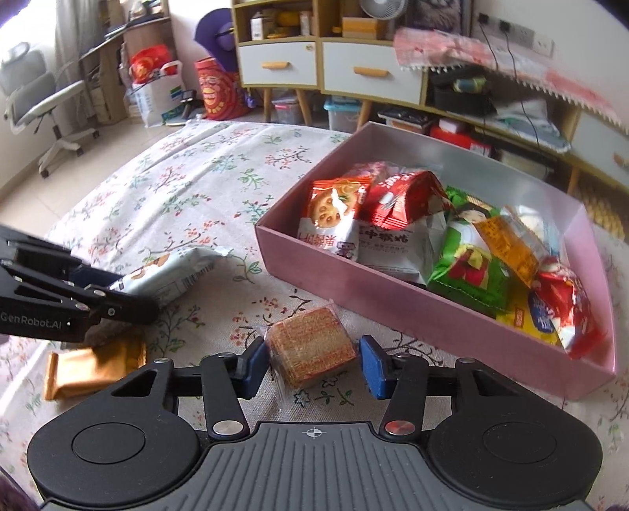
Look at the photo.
Operator: camera to the gold-wrapped snack at 94,366 distance pls
(Unit: inches) Leave out the unit.
Robot: 5.8
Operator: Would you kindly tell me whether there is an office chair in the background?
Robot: Yes, there is an office chair in the background.
Operator: Does pixel 197,135 or pixel 418,270 sit farther from the camera?
Robot: pixel 197,135
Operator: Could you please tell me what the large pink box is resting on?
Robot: The pink box is on a table covered with a floral cloth.
Operator: the depth at the pink box at 354,295? (Unit: inches) Leave out the unit.
Robot: 6.8
Operator: Quick one: pixel 301,431 or the square orange wafer at 311,346, which is farther out from the camera?
Robot: square orange wafer at 311,346
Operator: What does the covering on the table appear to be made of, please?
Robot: It appears to be made of fabric.
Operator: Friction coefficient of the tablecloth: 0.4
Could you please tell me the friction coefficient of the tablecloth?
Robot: It is 0.4.
